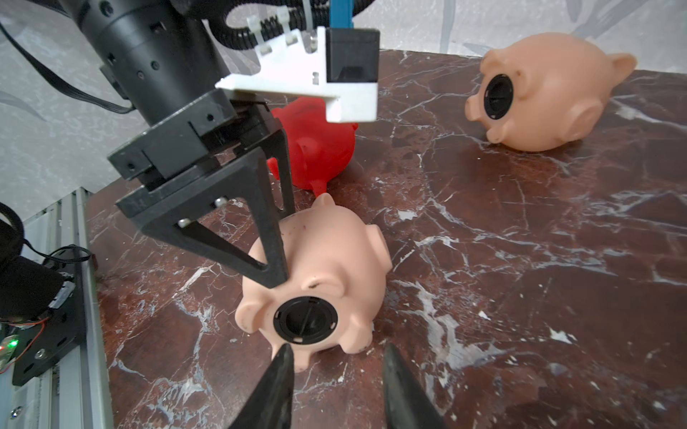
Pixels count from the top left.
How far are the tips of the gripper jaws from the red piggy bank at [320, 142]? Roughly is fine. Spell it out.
twenty-three centimetres

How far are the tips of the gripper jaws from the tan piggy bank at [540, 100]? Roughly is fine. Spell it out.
twenty-eight centimetres

